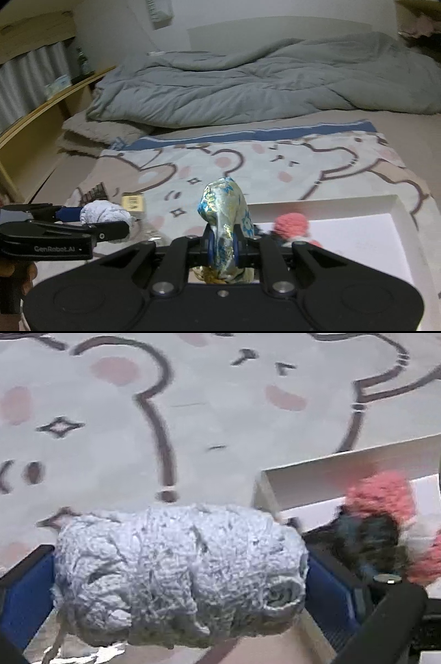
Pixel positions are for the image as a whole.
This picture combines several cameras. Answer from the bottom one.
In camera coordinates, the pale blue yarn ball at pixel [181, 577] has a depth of 122mm.
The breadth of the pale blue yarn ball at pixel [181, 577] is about 37mm.
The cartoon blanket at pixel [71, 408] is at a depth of 448mm.
